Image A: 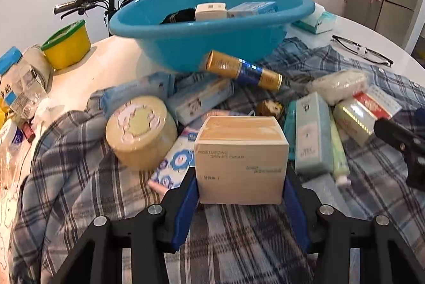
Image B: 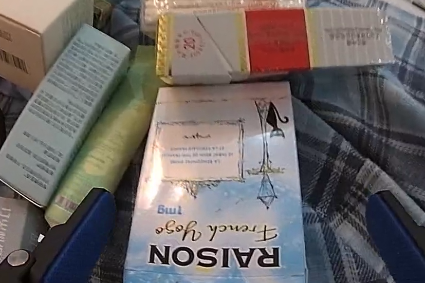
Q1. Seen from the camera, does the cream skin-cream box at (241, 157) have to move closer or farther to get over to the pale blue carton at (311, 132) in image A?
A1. Farther.

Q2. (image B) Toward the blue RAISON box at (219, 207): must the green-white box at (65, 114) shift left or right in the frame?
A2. Right.

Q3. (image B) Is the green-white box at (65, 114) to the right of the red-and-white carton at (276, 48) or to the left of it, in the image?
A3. Left.

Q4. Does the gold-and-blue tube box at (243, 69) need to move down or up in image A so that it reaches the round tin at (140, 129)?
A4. Down.

